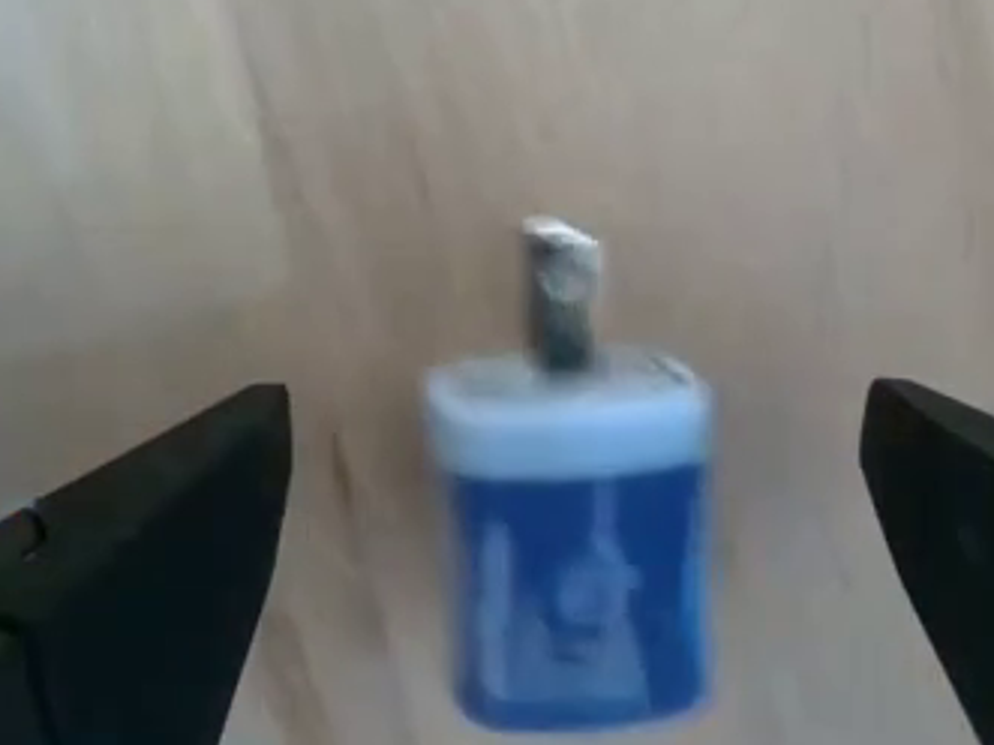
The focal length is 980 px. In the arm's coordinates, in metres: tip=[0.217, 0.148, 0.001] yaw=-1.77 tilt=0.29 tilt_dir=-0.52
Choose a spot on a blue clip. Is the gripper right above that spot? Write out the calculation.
Blue clip: at (566, 533)
Where the gripper would land: (591, 427)
Error right in the picture ≈ -0.004 m
Error up in the picture ≈ -0.009 m
Picture right, in the arm's axes = (cos(yaw), sin(yaw)) = (cos(-1.77), sin(-1.77)) = (-0.198, -0.980)
Picture up, in the arm's axes = (-sin(yaw), cos(yaw)) = (0.980, -0.198)
Move = error right × picture right + error up × picture up = -0.004 × (-0.198, -0.980) + (-0.009) × (0.980, -0.198) = (-0.008, 0.006) m
Target = tip + move = (0.217, 0.148) + (-0.008, 0.006) = (0.209, 0.154) m
Distance to move = √((-0.008)² + 0.006²) = 0.010 m
Lined up (within 0.02 m)? 0.010 < 0.02, so yes
